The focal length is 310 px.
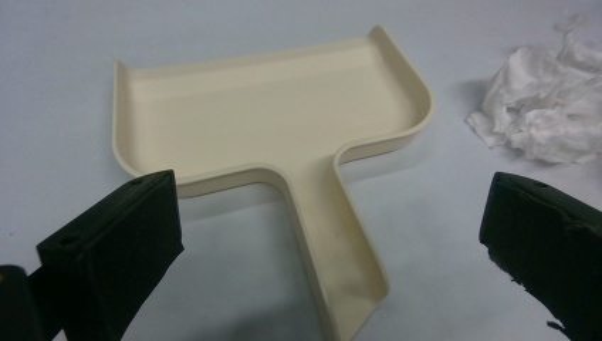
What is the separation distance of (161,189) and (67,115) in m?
0.146

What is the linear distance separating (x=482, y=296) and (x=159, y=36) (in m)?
0.255

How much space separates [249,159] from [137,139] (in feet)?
0.206

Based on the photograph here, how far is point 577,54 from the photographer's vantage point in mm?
203

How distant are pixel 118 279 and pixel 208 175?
8.2cm

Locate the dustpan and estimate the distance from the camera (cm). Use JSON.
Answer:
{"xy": [277, 134], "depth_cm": 17.9}

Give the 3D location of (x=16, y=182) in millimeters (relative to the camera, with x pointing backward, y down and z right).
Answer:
(-156, 6, -145)

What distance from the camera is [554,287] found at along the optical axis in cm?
6.9

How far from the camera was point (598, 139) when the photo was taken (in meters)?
0.175

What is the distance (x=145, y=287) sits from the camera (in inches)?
2.94

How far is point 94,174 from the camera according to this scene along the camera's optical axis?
16.0 centimetres

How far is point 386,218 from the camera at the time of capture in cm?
15.6

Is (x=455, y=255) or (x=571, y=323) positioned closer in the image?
(x=571, y=323)

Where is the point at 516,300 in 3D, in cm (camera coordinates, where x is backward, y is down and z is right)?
(-13.8, 5.9, 9.7)

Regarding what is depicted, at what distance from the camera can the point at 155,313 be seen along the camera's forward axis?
12.7cm

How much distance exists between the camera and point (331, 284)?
13.6 cm

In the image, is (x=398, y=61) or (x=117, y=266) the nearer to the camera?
(x=117, y=266)

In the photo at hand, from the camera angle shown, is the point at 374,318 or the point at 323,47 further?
the point at 323,47
